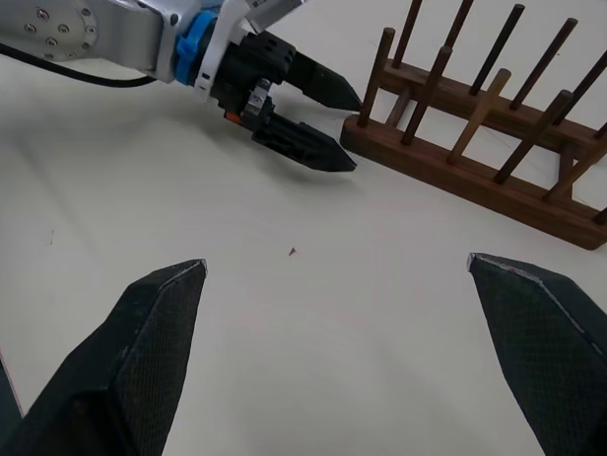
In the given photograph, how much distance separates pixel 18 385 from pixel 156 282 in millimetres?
187

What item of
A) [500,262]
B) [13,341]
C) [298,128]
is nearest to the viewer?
[500,262]

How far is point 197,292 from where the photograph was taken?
9.9 cm

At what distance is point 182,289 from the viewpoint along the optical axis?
0.275ft

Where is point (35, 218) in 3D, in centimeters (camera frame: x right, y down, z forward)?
(-17.8, -0.6, 25.8)

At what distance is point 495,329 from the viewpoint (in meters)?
0.092

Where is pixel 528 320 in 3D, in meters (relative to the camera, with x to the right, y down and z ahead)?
(0.044, 0.018, 0.077)

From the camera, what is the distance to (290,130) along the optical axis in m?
0.272

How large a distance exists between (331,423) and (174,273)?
152 mm

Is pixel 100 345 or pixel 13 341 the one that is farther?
pixel 13 341

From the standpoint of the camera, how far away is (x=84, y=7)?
0.232 meters

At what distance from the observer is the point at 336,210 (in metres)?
0.286

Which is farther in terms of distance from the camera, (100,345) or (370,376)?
(370,376)

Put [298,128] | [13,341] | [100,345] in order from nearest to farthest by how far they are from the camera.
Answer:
[100,345]
[13,341]
[298,128]

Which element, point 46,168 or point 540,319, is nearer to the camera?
point 540,319

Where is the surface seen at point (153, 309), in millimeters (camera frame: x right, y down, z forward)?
(-27, 14, 69)

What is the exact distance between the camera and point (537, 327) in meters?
0.075

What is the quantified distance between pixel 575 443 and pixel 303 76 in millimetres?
298

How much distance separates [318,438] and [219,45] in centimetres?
23.3

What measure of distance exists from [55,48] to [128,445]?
267mm

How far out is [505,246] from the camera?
11.24 inches

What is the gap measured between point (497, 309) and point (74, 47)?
279 millimetres

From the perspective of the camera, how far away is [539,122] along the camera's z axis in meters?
0.257
